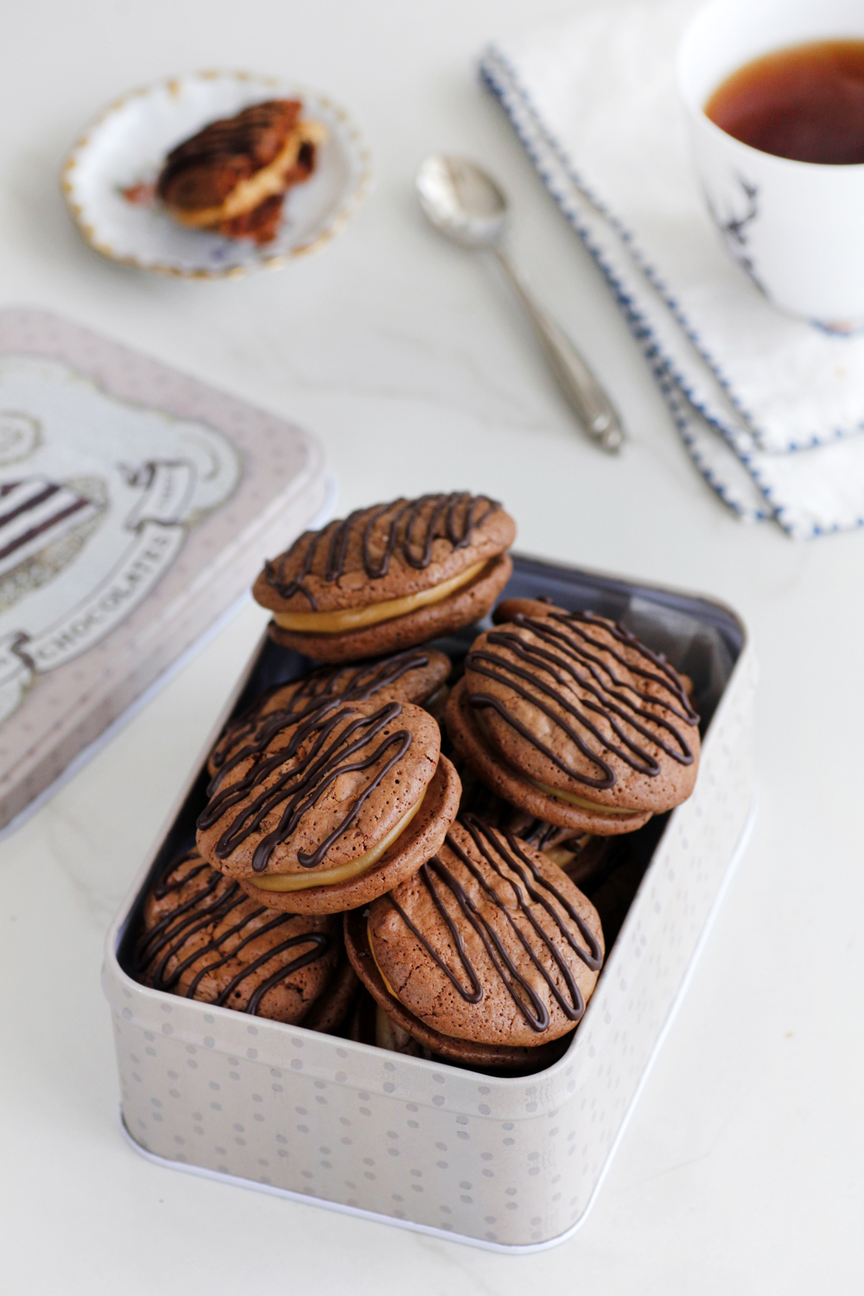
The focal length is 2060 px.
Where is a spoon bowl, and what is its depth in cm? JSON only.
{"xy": [461, 201], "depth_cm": 72.3}
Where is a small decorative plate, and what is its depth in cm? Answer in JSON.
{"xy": [171, 123], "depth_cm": 74.6}
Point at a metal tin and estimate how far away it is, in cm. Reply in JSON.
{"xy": [420, 1102], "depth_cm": 46.1}
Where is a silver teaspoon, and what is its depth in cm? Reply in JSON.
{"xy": [486, 228], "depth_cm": 71.7}
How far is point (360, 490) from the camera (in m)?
0.658
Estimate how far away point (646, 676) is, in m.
0.504
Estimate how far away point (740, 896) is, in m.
0.558
